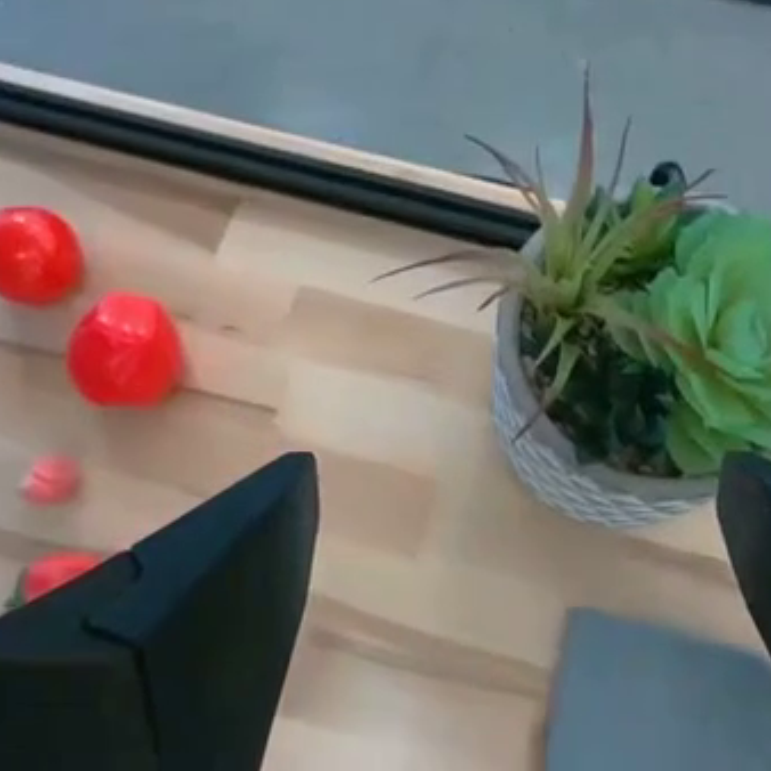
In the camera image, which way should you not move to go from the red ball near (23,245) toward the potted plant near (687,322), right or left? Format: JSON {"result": "left"}
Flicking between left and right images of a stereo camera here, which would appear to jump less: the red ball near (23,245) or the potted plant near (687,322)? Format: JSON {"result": "the red ball"}
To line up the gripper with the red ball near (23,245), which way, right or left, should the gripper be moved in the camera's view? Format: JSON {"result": "left"}
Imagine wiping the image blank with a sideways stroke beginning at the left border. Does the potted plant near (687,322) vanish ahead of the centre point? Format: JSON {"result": "no"}
